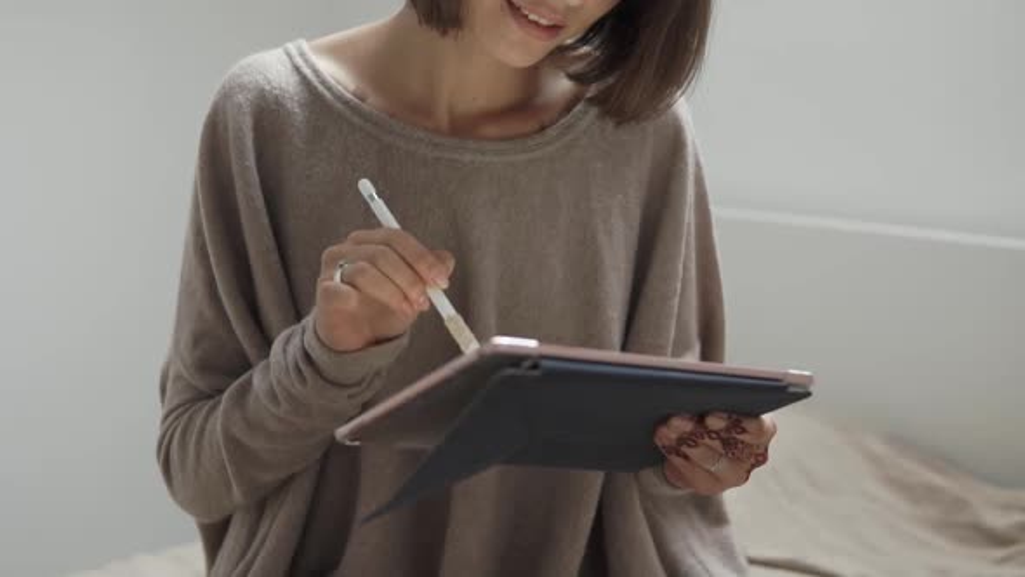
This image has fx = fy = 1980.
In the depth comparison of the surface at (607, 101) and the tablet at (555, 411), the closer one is the tablet at (555, 411).
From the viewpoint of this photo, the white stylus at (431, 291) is 1.22m away.
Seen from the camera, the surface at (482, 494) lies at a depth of 1.44m.
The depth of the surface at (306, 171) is 1.41m.
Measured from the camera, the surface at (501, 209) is 1.43m away.
